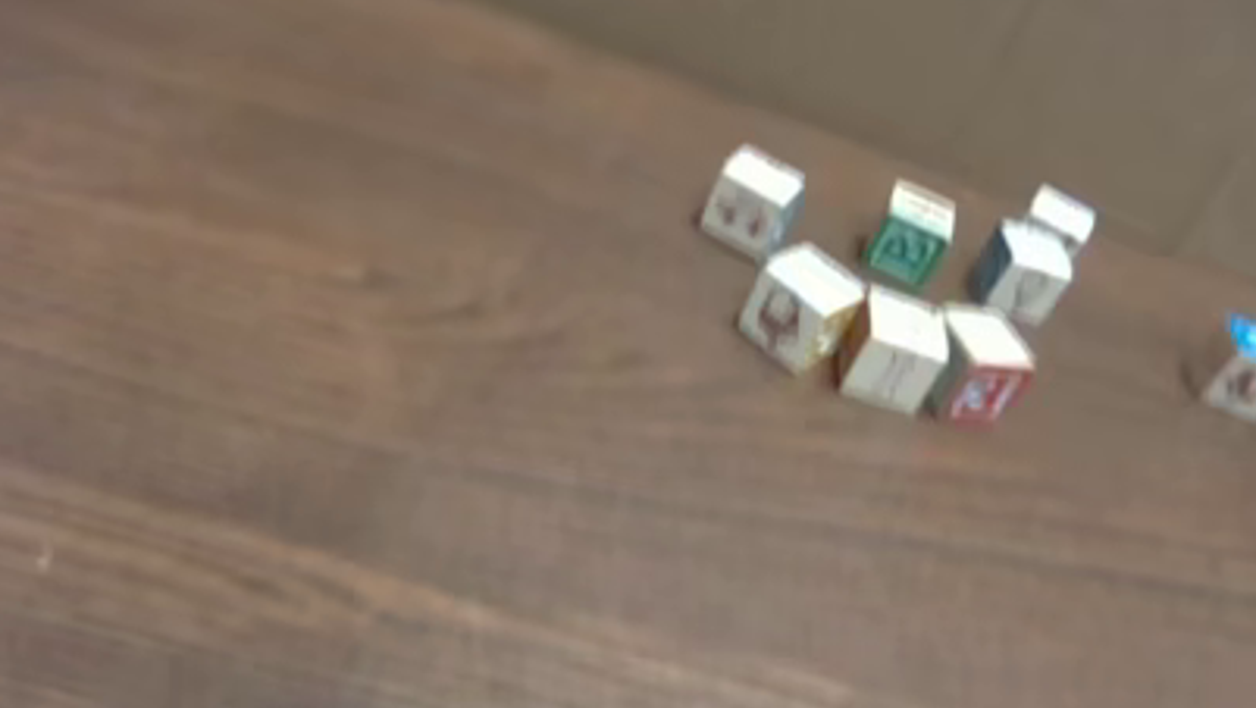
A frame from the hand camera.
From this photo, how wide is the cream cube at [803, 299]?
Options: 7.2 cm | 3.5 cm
3.5 cm
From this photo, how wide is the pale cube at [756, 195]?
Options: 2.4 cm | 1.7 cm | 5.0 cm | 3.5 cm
3.5 cm
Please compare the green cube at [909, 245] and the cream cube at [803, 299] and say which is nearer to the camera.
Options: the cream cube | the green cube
the cream cube
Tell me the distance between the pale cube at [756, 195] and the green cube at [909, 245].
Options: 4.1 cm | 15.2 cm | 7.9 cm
7.9 cm
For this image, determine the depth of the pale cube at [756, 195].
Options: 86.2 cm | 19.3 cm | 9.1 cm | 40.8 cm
40.8 cm
